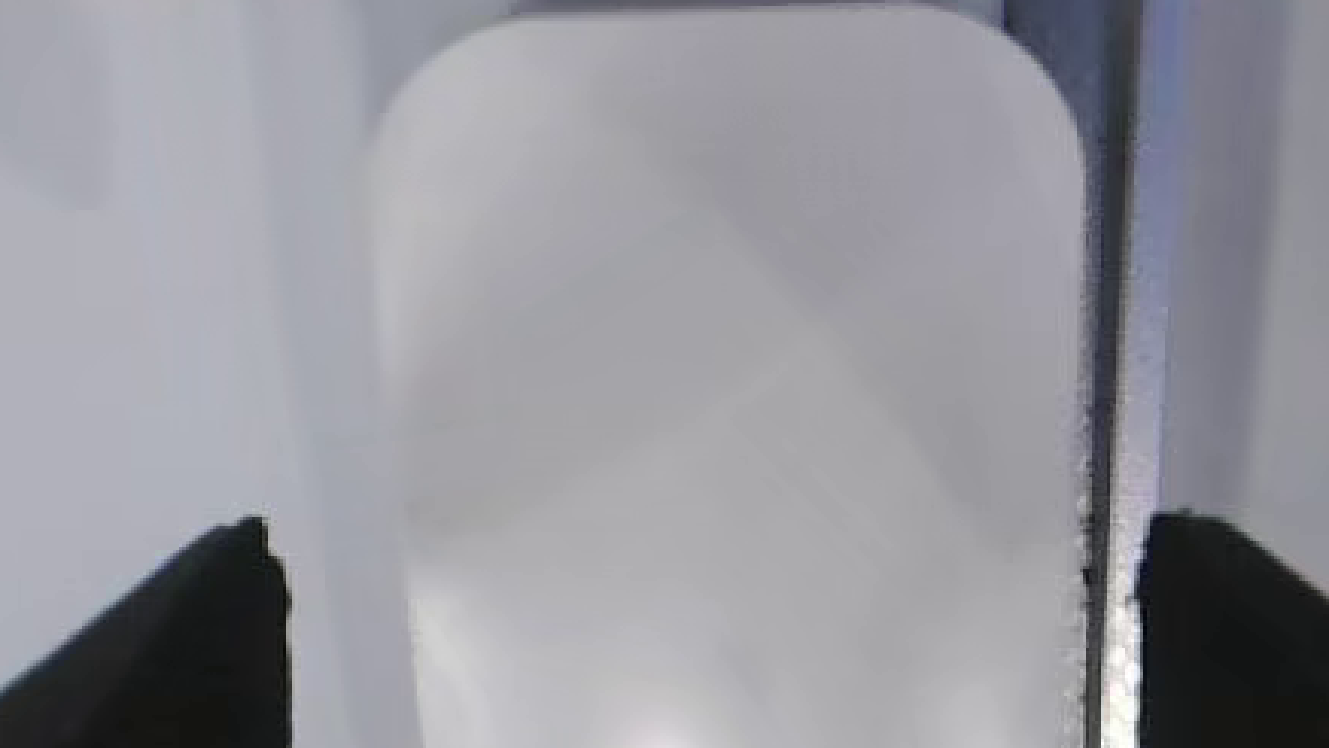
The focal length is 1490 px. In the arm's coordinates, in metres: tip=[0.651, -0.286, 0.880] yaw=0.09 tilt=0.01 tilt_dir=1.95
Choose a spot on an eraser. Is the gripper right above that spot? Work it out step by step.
Eraser: pixel (719, 232)
Going straight down, the gripper lands at: (703, 452)
Gap right in the picture ≈ 0.002 m
Gap up in the picture ≈ 0.023 m
Picture right, in the arm's axes = (cos(yaw), sin(yaw)) = (cos(0.09), sin(0.09)) = (0.996, 0.090)
Picture up, in the arm's axes = (-sin(yaw), cos(yaw)) = (-0.090, 0.996)
Move = gap right × picture right + gap up × picture up = 0.002 × (0.996, 0.090) + 0.023 × (-0.090, 0.996) = (0.000, 0.023) m
Goal = tip + move = (0.651, -0.286) + (0.000, 0.023) = (0.651, -0.263) m
Distance to move = √(0.000² + 0.023²) = 0.023 m
Lined up (within 0.02 m)? 0.023 ≥ 0.02, so no
